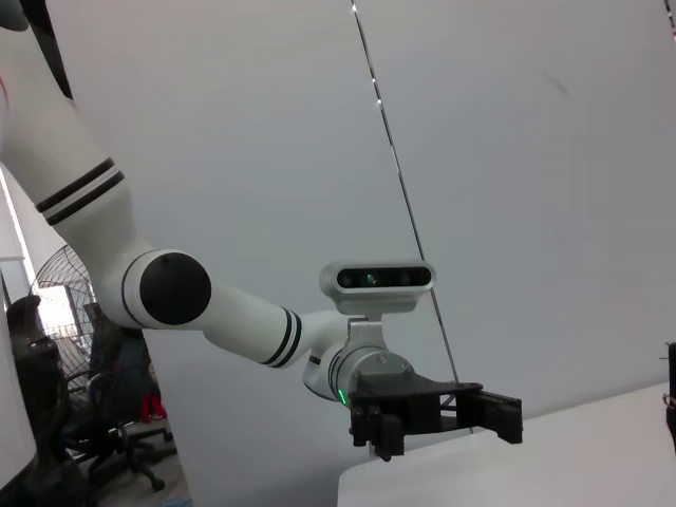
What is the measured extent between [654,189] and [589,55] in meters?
0.20

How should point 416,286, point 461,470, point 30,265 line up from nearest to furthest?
point 416,286 → point 461,470 → point 30,265

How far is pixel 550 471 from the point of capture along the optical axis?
723 mm

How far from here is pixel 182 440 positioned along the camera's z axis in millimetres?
907

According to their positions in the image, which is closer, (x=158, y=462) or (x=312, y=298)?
(x=312, y=298)

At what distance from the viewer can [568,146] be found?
85.5 centimetres

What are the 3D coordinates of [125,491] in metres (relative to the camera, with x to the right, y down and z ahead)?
(-1.148, 1.231, 3.368)

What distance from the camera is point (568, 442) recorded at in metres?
0.78

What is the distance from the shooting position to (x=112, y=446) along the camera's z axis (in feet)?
12.85

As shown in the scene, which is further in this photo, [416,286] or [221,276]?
[221,276]

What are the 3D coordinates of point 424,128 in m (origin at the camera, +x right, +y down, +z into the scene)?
(0.106, -0.172, 0.861)

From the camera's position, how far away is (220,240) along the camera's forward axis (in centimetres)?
88.4

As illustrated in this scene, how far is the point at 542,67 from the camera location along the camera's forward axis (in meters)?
0.85

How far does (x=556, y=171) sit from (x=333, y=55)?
33.6 centimetres

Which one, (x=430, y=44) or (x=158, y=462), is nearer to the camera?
(x=430, y=44)

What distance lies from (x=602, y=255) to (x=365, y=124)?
36.2 centimetres

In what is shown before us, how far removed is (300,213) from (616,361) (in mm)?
472

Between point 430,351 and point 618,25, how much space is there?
0.49m

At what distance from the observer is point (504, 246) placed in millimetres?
866

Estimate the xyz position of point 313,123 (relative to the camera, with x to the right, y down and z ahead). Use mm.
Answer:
(-44, -180, 868)

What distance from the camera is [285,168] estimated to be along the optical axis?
873 mm

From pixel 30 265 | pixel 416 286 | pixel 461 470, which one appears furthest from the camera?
pixel 30 265

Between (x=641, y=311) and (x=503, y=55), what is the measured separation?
1.273 ft
